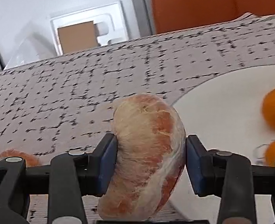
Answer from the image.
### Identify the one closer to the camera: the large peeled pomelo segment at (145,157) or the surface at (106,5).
The large peeled pomelo segment at (145,157)

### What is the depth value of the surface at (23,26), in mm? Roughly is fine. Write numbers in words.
One thousand seven hundred forty-four millimetres

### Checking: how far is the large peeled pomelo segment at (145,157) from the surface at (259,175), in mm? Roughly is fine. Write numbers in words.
Fifty millimetres

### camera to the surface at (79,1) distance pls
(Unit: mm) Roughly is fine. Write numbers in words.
One thousand six hundred forty-six millimetres

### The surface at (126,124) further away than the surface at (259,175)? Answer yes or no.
Yes

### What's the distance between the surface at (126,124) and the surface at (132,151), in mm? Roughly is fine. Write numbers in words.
Fifteen millimetres

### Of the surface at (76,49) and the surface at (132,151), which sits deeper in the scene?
The surface at (76,49)

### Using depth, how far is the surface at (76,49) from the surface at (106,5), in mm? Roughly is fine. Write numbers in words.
Three hundred thirty-three millimetres

